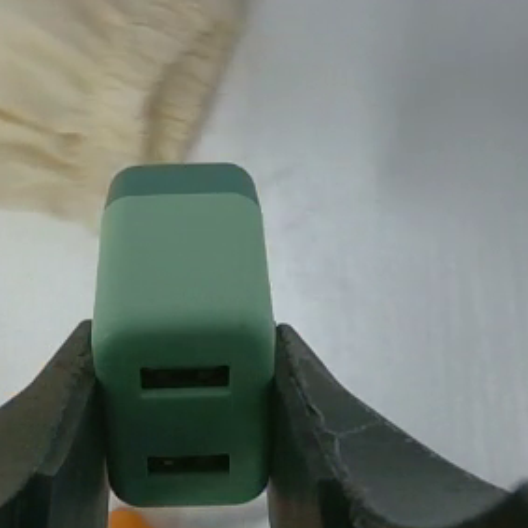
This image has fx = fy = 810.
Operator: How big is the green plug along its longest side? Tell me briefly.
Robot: From one end to the other, the green plug is roughly 5.6 cm.
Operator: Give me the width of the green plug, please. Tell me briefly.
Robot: Width-wise, the green plug comes in at 2.6 cm.
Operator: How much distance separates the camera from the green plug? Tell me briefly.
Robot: Seen from the camera, the green plug lies at a depth of 11.4 cm.
